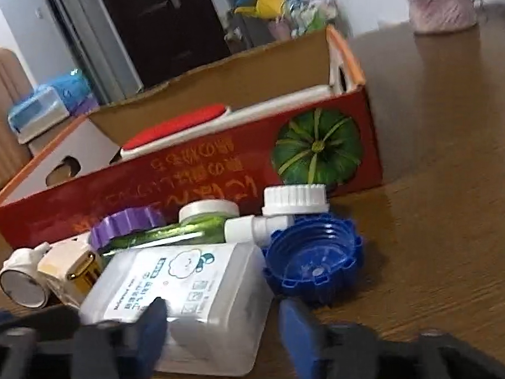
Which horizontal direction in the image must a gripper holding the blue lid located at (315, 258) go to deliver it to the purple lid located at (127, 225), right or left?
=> Left
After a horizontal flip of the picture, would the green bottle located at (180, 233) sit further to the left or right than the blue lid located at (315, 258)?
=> Right
